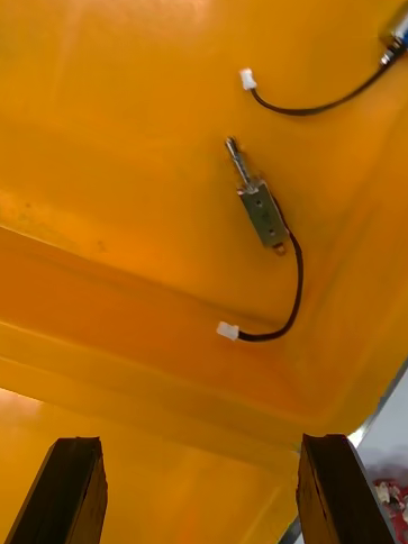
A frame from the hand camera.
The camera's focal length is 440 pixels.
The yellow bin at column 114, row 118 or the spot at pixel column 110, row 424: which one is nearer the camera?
The yellow bin at column 114, row 118
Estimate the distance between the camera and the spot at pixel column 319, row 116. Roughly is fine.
8 in
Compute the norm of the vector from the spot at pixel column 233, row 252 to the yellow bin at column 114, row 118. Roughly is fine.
3 in
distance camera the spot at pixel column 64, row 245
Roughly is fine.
9 in
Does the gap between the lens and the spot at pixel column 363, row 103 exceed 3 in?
Yep
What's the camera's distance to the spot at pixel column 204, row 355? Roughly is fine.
8 in
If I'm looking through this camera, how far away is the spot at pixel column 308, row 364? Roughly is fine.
8 in
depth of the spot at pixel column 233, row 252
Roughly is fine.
9 in
